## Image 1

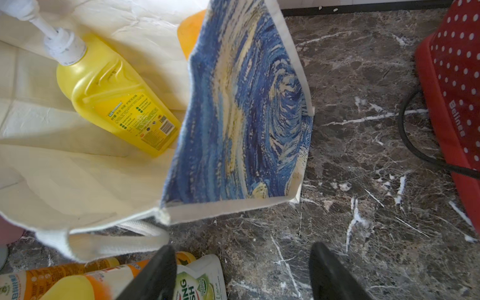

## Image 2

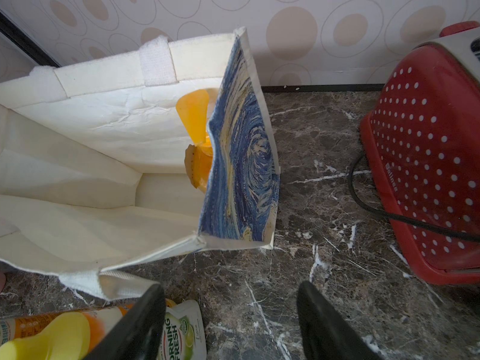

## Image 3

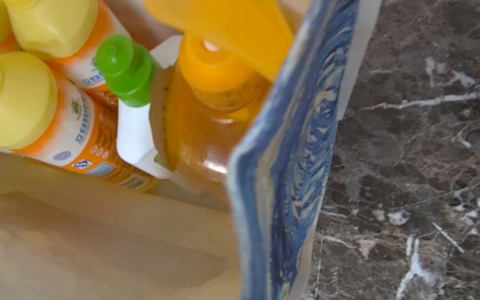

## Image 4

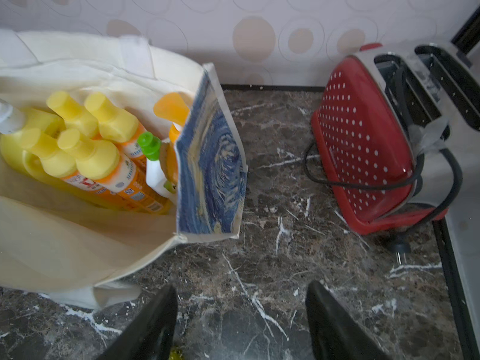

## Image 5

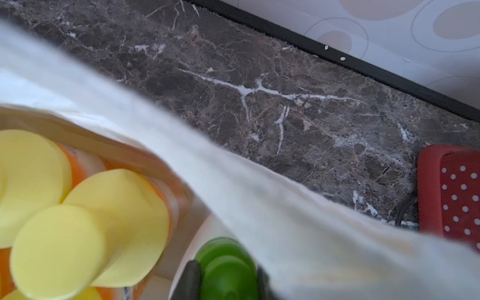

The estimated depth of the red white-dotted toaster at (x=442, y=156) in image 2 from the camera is nine inches.
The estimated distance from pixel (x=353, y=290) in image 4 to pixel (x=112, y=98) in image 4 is nineteen inches.
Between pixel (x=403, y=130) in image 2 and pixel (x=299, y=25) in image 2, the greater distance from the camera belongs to pixel (x=299, y=25) in image 2.
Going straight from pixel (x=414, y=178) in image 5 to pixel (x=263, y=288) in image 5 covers fifteen inches.
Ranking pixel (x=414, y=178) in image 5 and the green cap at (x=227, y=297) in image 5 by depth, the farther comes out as pixel (x=414, y=178) in image 5.
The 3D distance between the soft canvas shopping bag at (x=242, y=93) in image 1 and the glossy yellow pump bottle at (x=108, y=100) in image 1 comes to nine inches.
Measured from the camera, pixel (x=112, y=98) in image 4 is eleven inches away.
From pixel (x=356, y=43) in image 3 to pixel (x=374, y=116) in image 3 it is seven inches.
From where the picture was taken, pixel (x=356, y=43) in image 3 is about eight inches away.
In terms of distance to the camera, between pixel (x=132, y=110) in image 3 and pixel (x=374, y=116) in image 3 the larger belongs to pixel (x=374, y=116) in image 3.
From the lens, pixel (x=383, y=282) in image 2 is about twelve inches away.
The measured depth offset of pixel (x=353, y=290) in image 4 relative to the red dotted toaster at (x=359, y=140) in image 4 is two inches.
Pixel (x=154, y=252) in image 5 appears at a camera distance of four inches.
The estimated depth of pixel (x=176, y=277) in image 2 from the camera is fifteen inches.
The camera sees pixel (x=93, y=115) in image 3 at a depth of nine inches.
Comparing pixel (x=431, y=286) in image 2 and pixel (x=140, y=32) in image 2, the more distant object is pixel (x=140, y=32) in image 2.
